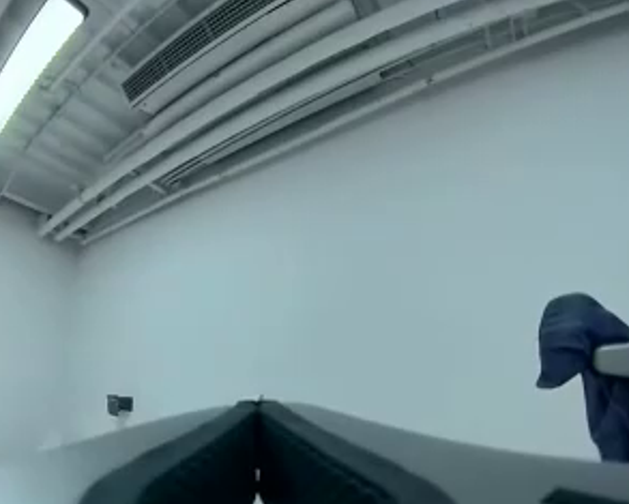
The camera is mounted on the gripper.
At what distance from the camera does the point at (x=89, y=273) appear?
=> roughly 2.48 m
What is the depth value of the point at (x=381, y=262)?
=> roughly 1.41 m
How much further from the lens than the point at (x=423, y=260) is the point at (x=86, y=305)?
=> roughly 1.00 m
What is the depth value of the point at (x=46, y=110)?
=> roughly 1.56 m
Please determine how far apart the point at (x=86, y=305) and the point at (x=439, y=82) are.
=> roughly 3.04 m
